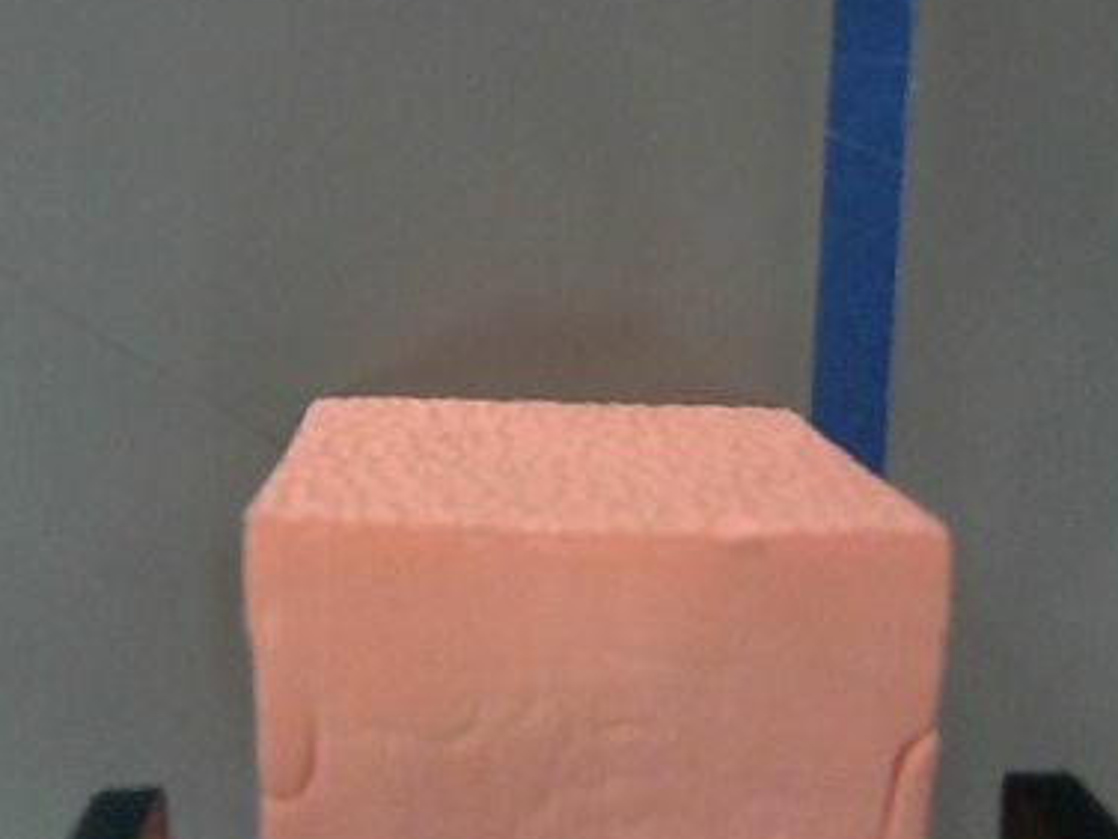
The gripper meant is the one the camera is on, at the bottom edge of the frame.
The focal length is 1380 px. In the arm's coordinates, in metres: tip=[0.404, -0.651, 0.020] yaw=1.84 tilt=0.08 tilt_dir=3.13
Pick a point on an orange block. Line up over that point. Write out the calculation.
Orange block: pixel (602, 730)
Where the gripper would land: (575, 814)
Error right in the picture ~ -0.001 m
Error up in the picture ~ 0.023 m
Picture right, in the arm's axes = (cos(yaw), sin(yaw)) = (cos(1.84), sin(1.84)) = (-0.266, 0.964)
Picture up, in the arm's axes = (-sin(yaw), cos(yaw)) = (-0.964, -0.266)
Move = error right * picture right + error up * picture up = -0.001 * (-0.266, 0.964) + 0.023 * (-0.964, -0.266) = (-0.022, -0.007) m
New position = tip + move = (0.404, -0.651) + (-0.022, -0.007) = (0.382, -0.658) m
Length of the move = sqrt((-0.022)**2 + (-0.007)**2) = 0.023 m
Lined up before moving (within 0.02 m)? 0.023 >= 0.02, so no
